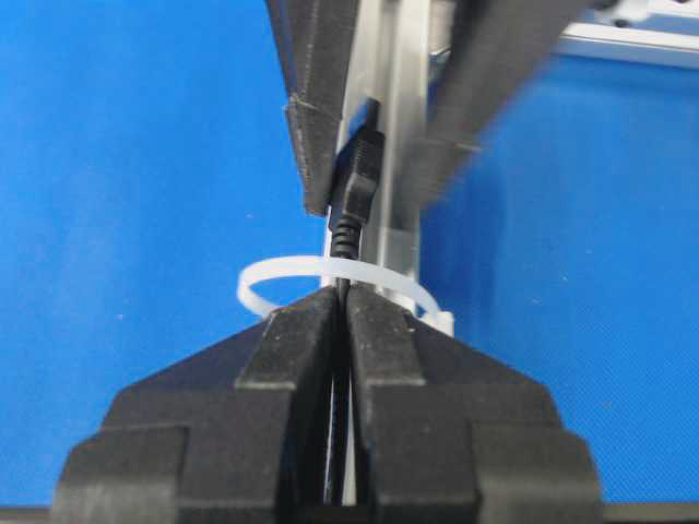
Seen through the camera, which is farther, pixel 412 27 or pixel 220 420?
pixel 412 27

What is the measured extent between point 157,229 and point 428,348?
0.16 m

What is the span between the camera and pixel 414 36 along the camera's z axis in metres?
0.24

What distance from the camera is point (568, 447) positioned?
0.258 feet

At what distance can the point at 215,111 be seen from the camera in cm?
26.8

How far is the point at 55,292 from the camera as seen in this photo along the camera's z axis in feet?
0.76

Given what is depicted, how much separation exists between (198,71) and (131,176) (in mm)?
53

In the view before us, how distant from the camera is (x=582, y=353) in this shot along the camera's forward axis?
22.9 cm

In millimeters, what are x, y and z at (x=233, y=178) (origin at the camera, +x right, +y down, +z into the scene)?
(-40, -34, 255)

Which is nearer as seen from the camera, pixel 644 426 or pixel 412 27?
pixel 644 426

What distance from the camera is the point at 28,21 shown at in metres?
0.28

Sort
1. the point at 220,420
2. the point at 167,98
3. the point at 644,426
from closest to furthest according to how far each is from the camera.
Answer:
the point at 220,420, the point at 644,426, the point at 167,98

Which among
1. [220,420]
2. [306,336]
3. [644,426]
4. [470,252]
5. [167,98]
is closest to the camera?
[220,420]

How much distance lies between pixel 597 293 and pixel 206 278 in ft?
0.43

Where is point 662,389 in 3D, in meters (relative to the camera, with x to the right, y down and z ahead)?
(0.101, 0.037, 0.225)

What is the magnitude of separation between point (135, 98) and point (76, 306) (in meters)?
0.09

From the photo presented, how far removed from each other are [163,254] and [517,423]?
0.587 ft

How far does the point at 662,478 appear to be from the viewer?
0.698ft

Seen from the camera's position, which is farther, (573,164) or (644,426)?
(573,164)

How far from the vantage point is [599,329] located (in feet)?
0.77

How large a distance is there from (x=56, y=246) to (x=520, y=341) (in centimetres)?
15.8

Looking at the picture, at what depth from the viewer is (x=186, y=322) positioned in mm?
229

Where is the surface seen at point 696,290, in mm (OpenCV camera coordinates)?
(119, 6, 241)
